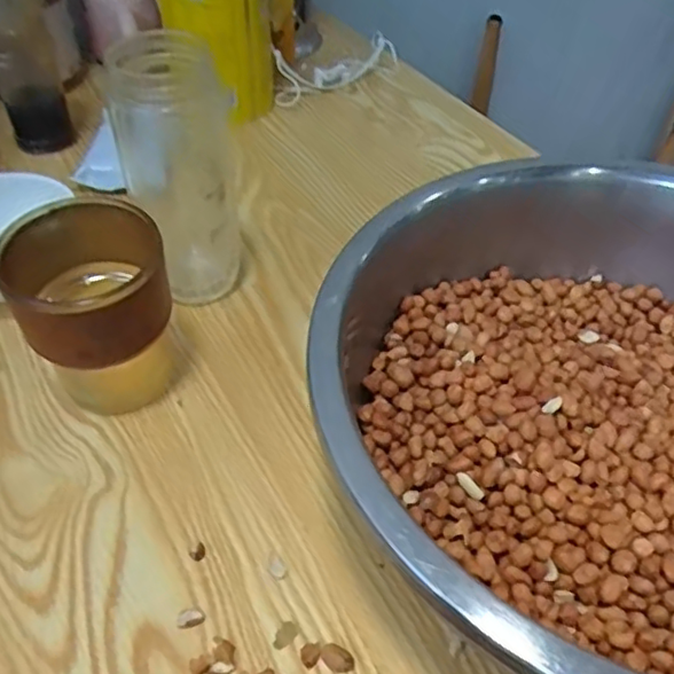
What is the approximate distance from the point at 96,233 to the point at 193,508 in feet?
0.58

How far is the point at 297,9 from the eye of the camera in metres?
0.73

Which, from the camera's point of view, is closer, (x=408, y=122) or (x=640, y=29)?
(x=408, y=122)

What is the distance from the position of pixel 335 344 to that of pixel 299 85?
455 millimetres

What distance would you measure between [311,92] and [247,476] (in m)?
0.45

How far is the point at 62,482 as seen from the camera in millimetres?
386

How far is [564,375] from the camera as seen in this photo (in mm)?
381

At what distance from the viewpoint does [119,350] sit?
0.37 meters

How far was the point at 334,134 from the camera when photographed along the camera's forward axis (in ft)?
2.12

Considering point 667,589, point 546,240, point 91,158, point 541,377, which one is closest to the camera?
point 667,589

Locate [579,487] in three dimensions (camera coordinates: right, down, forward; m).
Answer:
(0.118, 0.073, 0.332)

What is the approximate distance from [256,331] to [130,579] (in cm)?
18.0

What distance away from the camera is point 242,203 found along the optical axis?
0.56 meters

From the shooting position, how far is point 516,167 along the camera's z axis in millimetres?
409

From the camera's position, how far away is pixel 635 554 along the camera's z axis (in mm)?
308

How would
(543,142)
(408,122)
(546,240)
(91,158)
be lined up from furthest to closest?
(543,142) > (408,122) > (91,158) > (546,240)

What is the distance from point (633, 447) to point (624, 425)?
1.7 centimetres

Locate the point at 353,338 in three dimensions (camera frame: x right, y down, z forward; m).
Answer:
(0.009, 0.001, 0.368)

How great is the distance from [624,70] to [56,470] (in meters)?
1.22

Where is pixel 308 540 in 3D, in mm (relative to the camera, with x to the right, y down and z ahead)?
(-15, 108, 364)

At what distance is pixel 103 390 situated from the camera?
0.43 metres

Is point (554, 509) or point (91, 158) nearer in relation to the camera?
point (554, 509)

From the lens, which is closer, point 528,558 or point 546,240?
point 528,558
